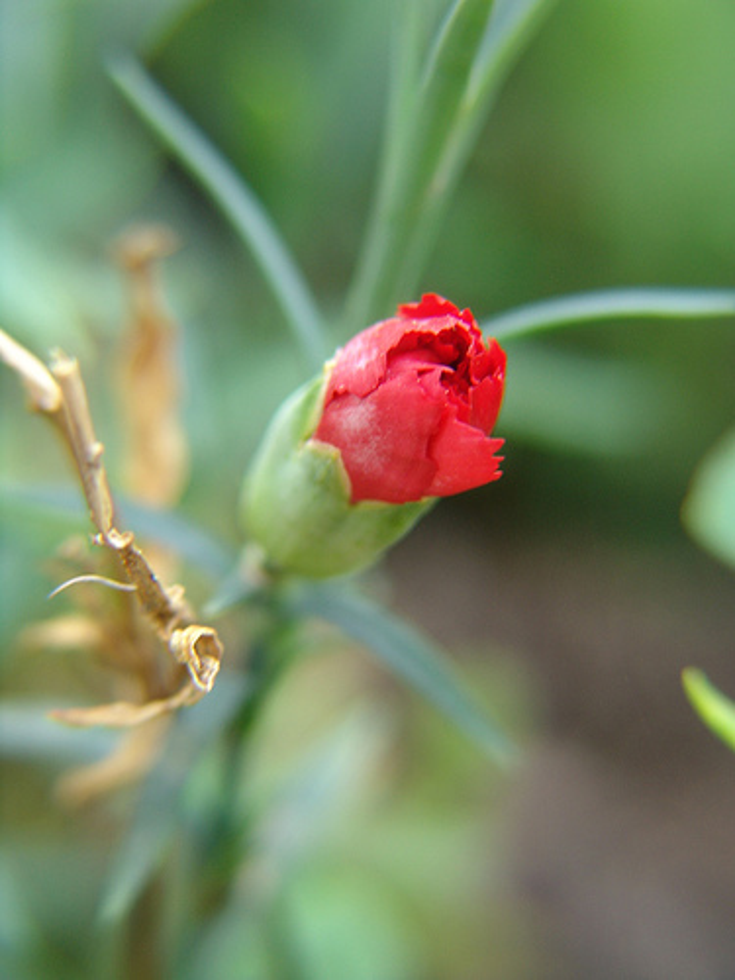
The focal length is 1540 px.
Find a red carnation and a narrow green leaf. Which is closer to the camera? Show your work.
Red carnation: at (416, 404), depth: about 10.0 cm
Narrow green leaf: at (228, 202), depth: about 12.8 cm
Depths: 10.0 < 12.8
Closer: red carnation
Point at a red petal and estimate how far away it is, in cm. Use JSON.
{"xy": [385, 440], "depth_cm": 10.2}
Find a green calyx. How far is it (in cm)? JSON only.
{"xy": [314, 500], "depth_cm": 11.1}
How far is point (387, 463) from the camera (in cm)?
10.3
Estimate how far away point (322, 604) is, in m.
0.130
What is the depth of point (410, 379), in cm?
10.0
